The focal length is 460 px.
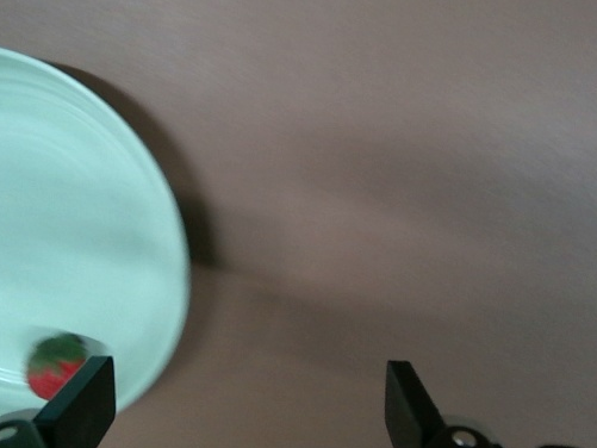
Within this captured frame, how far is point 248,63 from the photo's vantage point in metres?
0.213

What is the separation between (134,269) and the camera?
234mm

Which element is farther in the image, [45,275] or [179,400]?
[179,400]

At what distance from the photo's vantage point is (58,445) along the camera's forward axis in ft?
0.372

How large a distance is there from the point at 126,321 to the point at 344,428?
0.134m

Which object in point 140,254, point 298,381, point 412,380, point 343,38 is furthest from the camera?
point 298,381

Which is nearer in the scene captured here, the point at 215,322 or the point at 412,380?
the point at 412,380

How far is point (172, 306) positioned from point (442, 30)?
7.11 inches

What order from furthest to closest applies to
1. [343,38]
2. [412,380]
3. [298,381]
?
1. [298,381]
2. [343,38]
3. [412,380]

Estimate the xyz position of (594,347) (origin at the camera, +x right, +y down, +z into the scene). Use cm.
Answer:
(15.1, 6.3, 24.3)

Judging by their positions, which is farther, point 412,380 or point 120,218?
point 120,218

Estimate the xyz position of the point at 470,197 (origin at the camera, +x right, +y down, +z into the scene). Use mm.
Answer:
(82, -13, 225)

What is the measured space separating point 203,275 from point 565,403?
0.668ft

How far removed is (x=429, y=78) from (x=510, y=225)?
0.269 ft

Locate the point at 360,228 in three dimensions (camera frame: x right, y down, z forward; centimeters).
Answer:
(3.0, 0.2, 23.1)

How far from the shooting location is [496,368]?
248mm

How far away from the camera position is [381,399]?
25.5 cm

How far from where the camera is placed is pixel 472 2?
203mm

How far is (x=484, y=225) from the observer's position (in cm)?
22.9

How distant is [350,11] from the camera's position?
8.09 inches

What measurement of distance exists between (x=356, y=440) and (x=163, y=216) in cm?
16.4

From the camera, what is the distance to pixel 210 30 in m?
0.209

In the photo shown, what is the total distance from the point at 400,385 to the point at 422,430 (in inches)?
0.70
